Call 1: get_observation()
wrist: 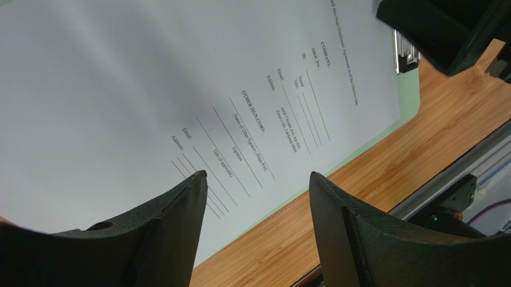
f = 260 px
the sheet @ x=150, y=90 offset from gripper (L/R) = Left by 6.5 cm
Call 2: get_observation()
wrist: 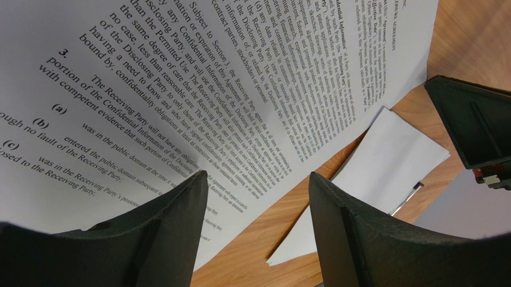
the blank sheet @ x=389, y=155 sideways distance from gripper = Right by 15.7 cm
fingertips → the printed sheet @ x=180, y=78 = 6.9 cm
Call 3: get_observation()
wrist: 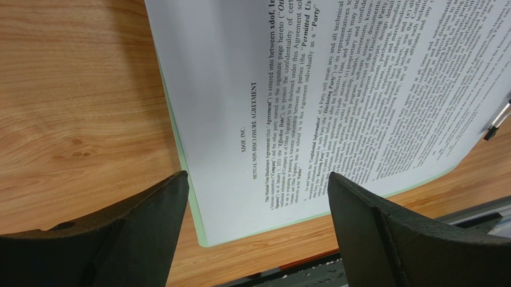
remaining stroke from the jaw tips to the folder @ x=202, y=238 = 1.8 cm
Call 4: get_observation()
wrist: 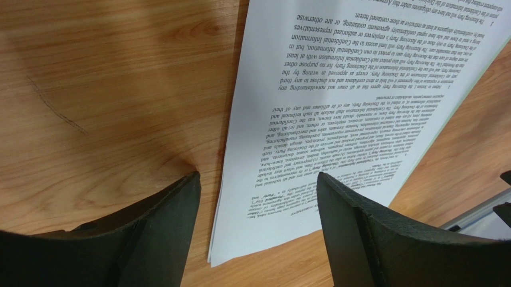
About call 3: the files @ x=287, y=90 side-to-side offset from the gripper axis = Right by 2.0 cm
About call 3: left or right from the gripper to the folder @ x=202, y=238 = Left
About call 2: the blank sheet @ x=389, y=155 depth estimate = 31.1 cm
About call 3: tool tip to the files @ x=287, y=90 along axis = 6.3 cm
